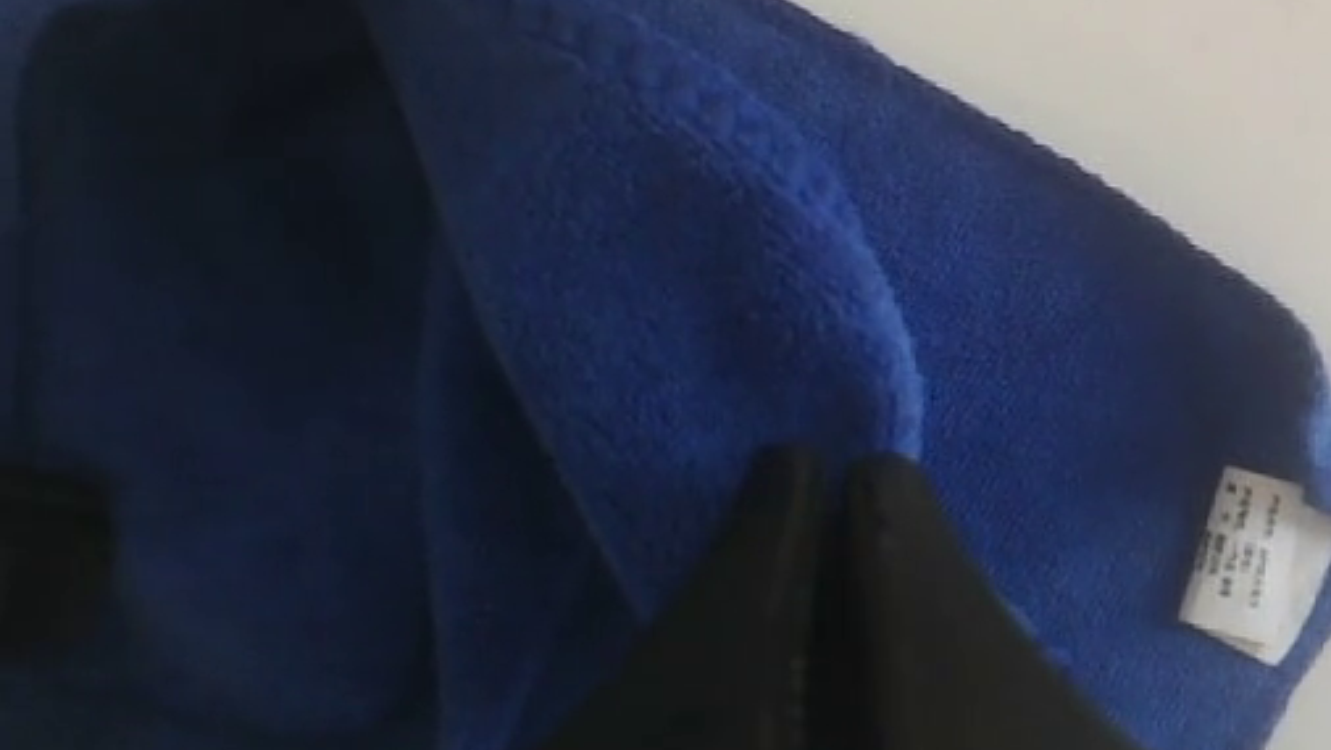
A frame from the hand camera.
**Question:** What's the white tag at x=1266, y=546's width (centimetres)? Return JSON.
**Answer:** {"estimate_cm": 2.0}

